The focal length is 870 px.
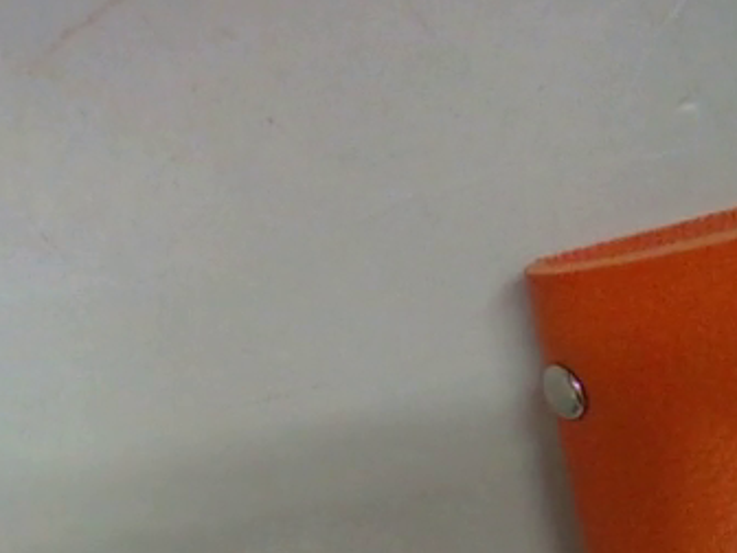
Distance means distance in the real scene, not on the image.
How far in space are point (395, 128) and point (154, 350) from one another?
0.126 ft

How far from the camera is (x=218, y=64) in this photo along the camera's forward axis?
9.7 cm

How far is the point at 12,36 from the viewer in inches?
3.76

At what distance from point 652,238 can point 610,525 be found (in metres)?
0.034

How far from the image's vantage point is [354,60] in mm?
98

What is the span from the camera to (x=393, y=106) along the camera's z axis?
99 millimetres

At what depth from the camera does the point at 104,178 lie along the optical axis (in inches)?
3.88

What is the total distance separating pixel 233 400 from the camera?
0.104 metres

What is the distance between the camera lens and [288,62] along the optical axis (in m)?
0.098

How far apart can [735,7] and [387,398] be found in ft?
0.192

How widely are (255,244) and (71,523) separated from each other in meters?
0.043

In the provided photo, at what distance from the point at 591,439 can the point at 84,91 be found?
70mm

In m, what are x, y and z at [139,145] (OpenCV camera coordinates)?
(-0.026, -0.015, 0.098)

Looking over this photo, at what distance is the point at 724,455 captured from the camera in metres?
0.094

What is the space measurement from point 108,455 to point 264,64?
0.166 ft

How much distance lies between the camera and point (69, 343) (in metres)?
0.101

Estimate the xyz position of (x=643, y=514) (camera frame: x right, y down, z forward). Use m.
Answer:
(0.031, 0.027, 0.097)

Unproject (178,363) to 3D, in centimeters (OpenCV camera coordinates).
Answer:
(-2.3, 1.0, 10.3)
